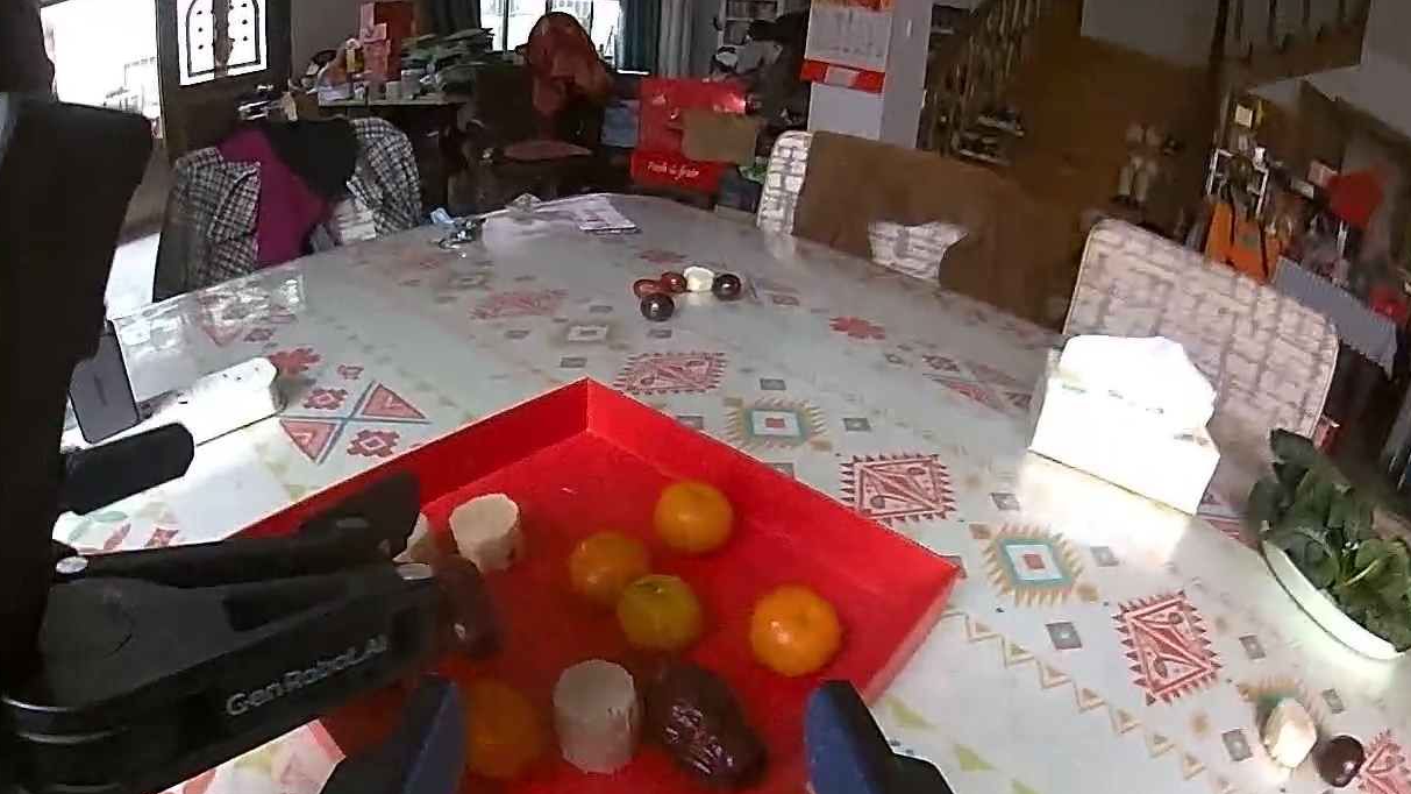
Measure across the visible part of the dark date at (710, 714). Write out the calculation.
Real span ≈ 3.1 cm
Edge pixels: (672, 759), (732, 690)
Span in the image = sqrt((732 - 672)^2 + (759 - 690)^2) = 91 px
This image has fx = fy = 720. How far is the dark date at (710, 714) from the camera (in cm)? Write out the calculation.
Depth = focal length * real span / span in the image = 720 * 3.1 / 91 = 24.5 cm
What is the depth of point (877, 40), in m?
2.12
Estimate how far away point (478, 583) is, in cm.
28.3
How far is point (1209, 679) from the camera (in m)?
0.27
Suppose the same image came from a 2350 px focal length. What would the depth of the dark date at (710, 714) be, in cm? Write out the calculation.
Depth = focal length * real span / span in the image = 2350 * 3.1 / 91 = 80.1 cm
